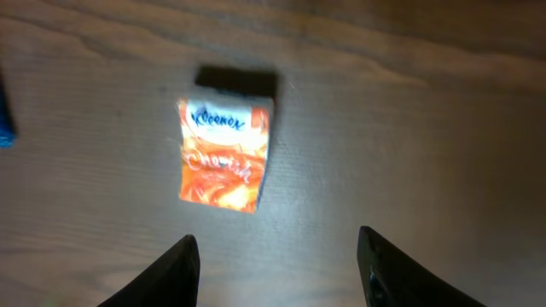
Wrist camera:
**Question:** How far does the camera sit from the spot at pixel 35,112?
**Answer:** Roughly 195 millimetres.

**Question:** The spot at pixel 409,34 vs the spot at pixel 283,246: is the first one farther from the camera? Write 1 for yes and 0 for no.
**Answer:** 0

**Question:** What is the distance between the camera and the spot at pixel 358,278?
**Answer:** Roughly 246 millimetres.

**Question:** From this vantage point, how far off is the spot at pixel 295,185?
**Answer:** Roughly 206 millimetres.

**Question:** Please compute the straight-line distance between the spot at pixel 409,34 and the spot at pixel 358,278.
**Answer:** Roughly 201 millimetres.

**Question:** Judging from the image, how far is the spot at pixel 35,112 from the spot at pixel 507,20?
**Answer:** Roughly 300 millimetres.

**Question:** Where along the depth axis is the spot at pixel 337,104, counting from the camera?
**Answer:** Roughly 175 millimetres.

